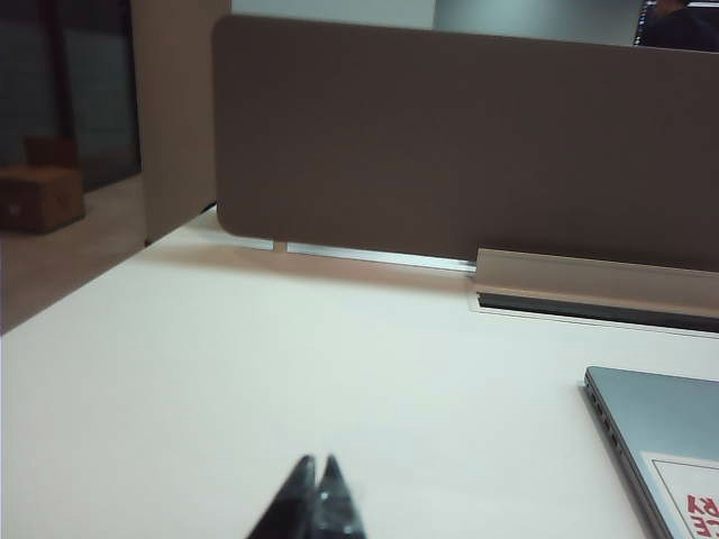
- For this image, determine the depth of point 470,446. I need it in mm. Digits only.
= 423
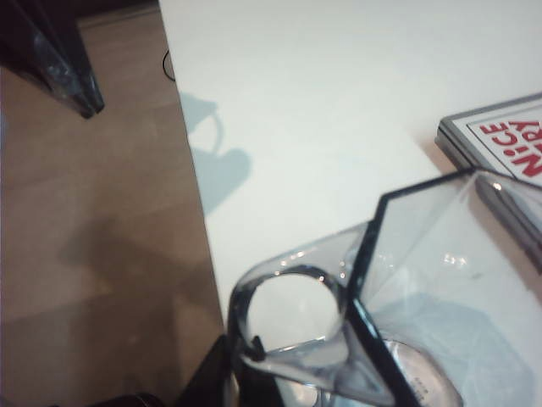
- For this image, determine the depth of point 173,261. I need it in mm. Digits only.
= 1062
